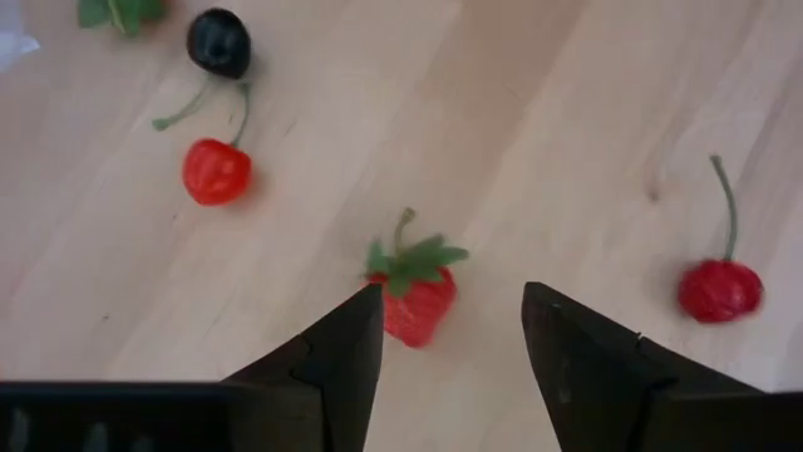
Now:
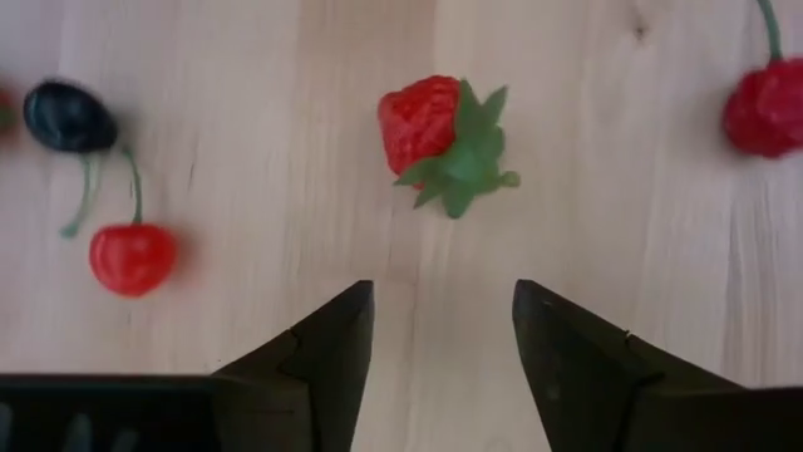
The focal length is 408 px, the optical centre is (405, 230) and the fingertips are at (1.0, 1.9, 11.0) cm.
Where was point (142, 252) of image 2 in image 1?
[227, 172]
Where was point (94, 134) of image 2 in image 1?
[232, 64]
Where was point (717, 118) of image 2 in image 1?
[676, 280]
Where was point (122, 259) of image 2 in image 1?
[211, 170]
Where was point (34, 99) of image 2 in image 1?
[206, 19]
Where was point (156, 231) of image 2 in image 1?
[245, 160]
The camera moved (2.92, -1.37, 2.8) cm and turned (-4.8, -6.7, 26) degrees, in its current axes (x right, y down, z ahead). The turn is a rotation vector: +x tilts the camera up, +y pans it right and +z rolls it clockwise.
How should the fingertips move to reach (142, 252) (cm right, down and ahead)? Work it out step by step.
In image 1: (227, 172)
Lens distortion: small
Without the rotation = (227, 172) rotated by (4.8, 6.7, -26) degrees = (264, 212)
Parallax in x = 264 − 142 = 122 px
Pixels from centre = 264 − 405 = -141 px
Depth = (focal length × move right − pixels from centre × move ahead) ÷ parallax = (408 × 2.92 − (-141) × 2.8) ÷ 122 = (1191.36 − (-394.8)) ÷ 122 = 1586.16 ÷ 122 = 13.0 cm
Right of the camera = (x − centre x) × depth ÷ focal length = (142 − 405) × 13.0 ÷ 408 = -8.4 cm
Down from the camera = (y − centre y) × depth ÷ focal length = (252 − 230) × 13.0 ÷ 408 = 0.7 cm
Offset = (right, down, depth) − fingertips = (-8.4, 0.7, 13.0) − (1.0, 1.9, 11.0) = (-9.4, -1.2, 2.0) cm
Is that point where the fingertips would close? no
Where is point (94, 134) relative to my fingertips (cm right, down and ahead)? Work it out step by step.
In image 1: (232, 64)
Lens distortion: small
Without the rotation = (232, 64) rotated by (4.8, 6.7, -26) degrees = (220, 115)
Parallax in x = 220 − 94 = 126 px
Pixels from centre = 220 − 405 = -185 px
Depth = (focal length × move right − pixels from centre × move ahead) ÷ parallax = (408 × 2.92 − (-185) × 2.8) ÷ 126 = (1191.36 − (-518)) ÷ 126 = 1709.36 ÷ 126 = 13.6 cm
Right of the camera = (x − centre x) × depth ÷ focal length = (94 − 405) × 13.6 ÷ 408 = -10.4 cm
Down from the camera = (y − centre y) × depth ÷ focal length = (134 − 230) × 13.6 ÷ 408 = -3.2 cm
Offset = (right, down, depth) − fingertips = (-10.4, -3.2, 13.6) − (1.0, 1.9, 11.0) = (-11.4, -5.1, 2.6) cm
Is that point where the fingertips would close? no
